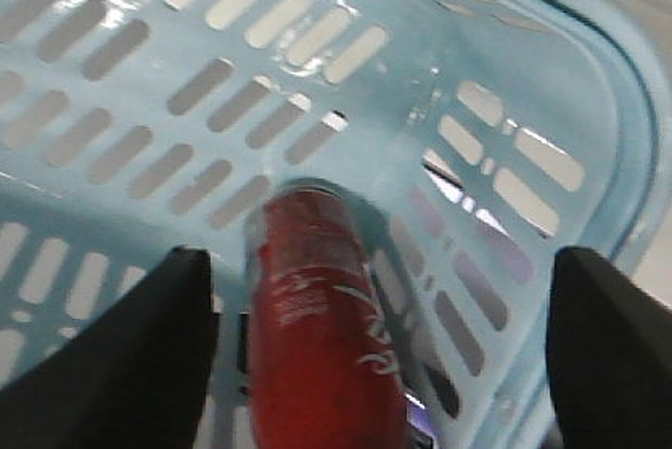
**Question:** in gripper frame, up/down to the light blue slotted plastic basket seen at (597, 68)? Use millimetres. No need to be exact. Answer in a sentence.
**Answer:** The light blue slotted plastic basket seen at (597, 68) is 8 millimeters up.

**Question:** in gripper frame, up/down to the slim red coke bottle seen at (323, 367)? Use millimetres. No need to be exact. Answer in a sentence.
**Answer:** The slim red coke bottle seen at (323, 367) is 100 millimeters down.

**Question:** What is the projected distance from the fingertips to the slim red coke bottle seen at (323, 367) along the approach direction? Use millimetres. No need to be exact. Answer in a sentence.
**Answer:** I'd say 109 millimeters.

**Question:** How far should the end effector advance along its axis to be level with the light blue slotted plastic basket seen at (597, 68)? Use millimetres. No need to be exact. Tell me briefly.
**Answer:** Approximately 91 millimeters.

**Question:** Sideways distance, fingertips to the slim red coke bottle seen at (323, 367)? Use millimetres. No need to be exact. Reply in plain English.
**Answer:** Roughly 17 millimeters left for the slim red coke bottle seen at (323, 367).

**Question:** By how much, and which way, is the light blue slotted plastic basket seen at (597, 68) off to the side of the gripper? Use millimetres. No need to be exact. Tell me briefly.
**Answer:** About 56 millimeters right, I think.

